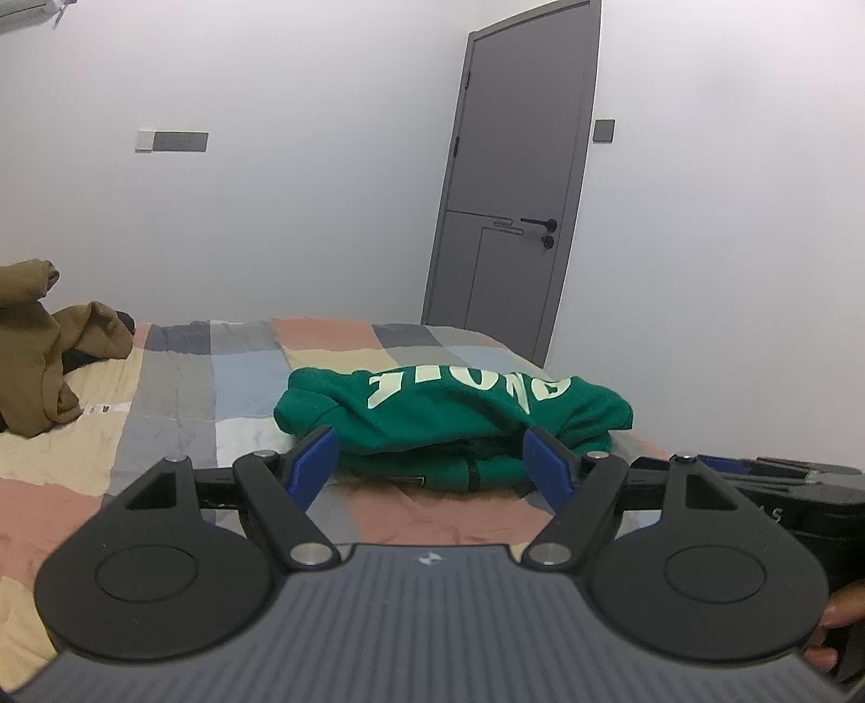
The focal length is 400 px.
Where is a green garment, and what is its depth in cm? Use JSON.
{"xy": [443, 428], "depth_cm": 52.2}
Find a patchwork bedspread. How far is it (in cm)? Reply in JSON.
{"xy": [199, 389], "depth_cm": 69.2}
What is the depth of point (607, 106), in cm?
129.0
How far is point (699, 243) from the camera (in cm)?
103.0
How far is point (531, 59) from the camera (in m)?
1.608
